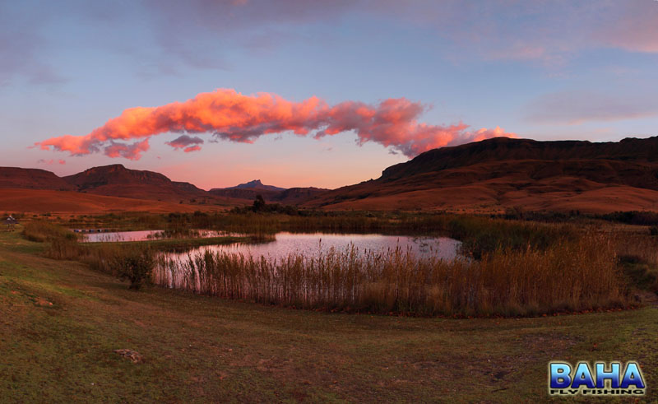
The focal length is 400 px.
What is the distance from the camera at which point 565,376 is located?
5.47 meters

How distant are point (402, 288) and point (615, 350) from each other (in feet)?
22.9

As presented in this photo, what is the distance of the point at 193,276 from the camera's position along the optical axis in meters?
15.9

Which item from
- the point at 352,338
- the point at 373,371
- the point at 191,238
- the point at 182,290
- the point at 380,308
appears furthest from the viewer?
the point at 191,238

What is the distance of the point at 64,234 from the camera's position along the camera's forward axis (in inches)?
1048

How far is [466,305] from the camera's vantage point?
12.3 metres

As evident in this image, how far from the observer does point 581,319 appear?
33.4 ft

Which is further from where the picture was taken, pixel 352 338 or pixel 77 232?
pixel 77 232

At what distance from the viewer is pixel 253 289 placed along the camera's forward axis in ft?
47.8

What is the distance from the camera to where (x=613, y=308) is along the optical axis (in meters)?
12.1

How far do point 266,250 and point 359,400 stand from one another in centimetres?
2102

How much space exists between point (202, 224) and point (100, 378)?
4011 centimetres

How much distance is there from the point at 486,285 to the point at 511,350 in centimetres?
616

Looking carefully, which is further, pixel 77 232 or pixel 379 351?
pixel 77 232

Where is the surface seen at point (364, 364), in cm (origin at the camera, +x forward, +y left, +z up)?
(684, -62, -280)

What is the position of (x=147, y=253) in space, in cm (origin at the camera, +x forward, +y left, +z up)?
(1480, 676, -190)

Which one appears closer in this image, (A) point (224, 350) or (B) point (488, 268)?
(A) point (224, 350)

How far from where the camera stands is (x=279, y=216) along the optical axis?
50312 mm

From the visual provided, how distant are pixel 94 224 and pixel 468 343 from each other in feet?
147

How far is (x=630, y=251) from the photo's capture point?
18609mm

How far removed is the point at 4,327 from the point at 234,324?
4.60m

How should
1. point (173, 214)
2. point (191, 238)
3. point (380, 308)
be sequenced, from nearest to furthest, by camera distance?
point (380, 308)
point (191, 238)
point (173, 214)

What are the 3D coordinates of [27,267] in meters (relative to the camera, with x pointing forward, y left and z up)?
(12.73, 9.67, -2.11)
